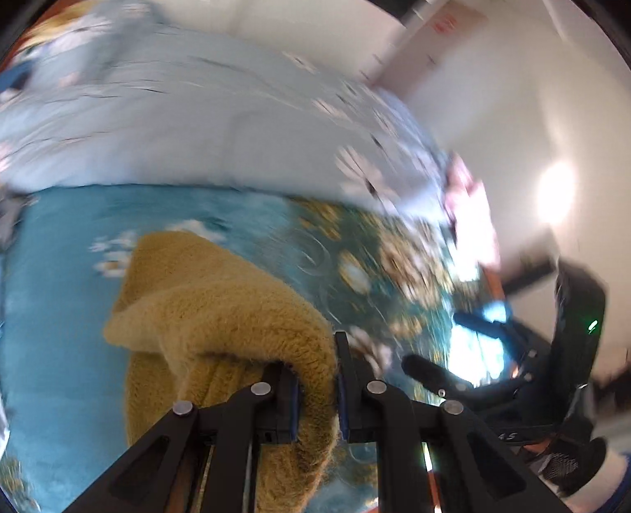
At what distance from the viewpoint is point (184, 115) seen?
0.42 metres

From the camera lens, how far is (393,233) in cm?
61.7

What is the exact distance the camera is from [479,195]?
76.5 centimetres

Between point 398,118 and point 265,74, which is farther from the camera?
point 398,118

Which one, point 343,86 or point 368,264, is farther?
point 343,86

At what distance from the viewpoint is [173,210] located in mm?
381

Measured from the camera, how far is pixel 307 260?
0.46m

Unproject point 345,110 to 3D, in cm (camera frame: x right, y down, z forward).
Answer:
(9.9, -47.7, 71.8)

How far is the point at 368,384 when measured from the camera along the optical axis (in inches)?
2.88

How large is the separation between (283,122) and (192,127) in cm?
21.8

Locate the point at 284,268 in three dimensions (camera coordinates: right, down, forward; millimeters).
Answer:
(-54, 20, 431)

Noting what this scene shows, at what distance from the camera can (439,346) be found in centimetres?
52.9

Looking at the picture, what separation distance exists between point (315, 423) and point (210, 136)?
50.5 cm

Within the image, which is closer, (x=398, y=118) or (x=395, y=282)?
(x=395, y=282)

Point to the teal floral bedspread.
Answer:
[68, 247]

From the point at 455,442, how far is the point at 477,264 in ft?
3.17

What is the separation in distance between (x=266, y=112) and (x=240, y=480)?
642mm

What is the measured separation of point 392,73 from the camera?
126.5cm
